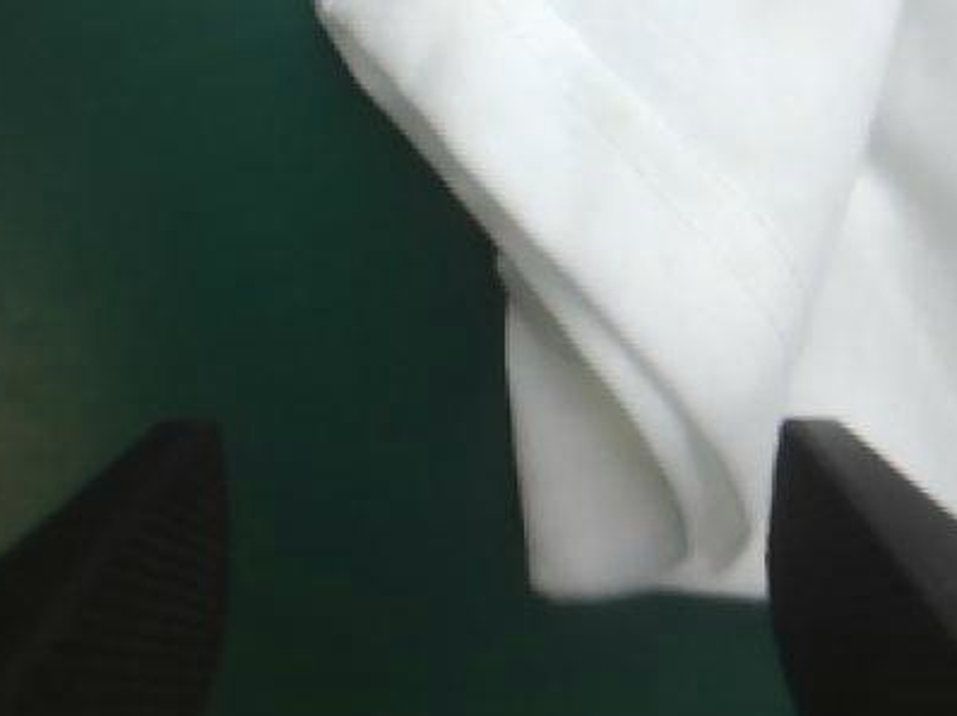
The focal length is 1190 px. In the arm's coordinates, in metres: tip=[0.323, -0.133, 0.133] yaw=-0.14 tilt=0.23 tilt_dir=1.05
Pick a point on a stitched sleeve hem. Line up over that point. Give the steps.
Stitched sleeve hem: pixel (578, 188)
Spot straight below the gripper: (475, 363)
Gap right in the picture ≈ 0.013 m
Gap up in the picture ≈ 0.026 m
Picture right, in the arm's axes = (cos(yaw), sin(yaw)) = (cos(-0.14), sin(-0.14)) = (0.990, -0.140)
Picture up, in the arm's axes = (-sin(yaw), cos(yaw)) = (0.140, 0.990)
Move = gap right · picture right + gap up · picture up = 0.013 · (0.990, -0.140) + 0.026 · (0.140, 0.990) = (0.017, 0.024) m
Target = tip + move = (0.323, -0.133) + (0.017, 0.024) = (0.340, -0.109) m
Distance to move = √(0.017² + 0.024²) = 0.029 m
Lined up before moving (within 0.02 m)? 0.029 ≥ 0.02, so no
